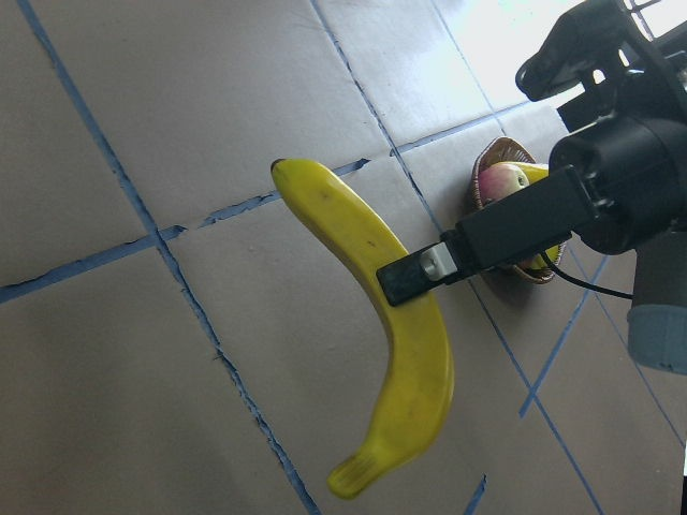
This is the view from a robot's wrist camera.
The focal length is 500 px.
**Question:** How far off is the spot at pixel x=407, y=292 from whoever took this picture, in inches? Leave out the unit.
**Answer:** 10.2

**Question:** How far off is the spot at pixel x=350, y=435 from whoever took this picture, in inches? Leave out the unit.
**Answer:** 18.4

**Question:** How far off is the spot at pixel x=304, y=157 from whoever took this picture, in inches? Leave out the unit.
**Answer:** 22.6

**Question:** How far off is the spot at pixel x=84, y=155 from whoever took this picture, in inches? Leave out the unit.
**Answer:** 15.6

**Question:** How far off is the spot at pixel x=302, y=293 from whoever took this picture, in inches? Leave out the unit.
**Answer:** 19.5

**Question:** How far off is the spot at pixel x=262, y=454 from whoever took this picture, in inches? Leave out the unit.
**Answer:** 15.8

